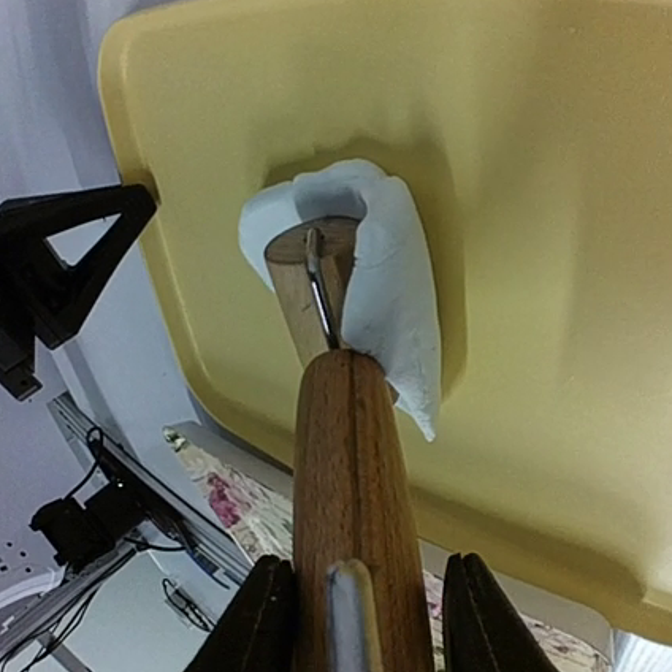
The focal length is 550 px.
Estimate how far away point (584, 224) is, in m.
0.130
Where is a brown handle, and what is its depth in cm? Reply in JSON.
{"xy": [352, 506], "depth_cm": 9.8}
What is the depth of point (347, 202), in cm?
15.7
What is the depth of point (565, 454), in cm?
17.1
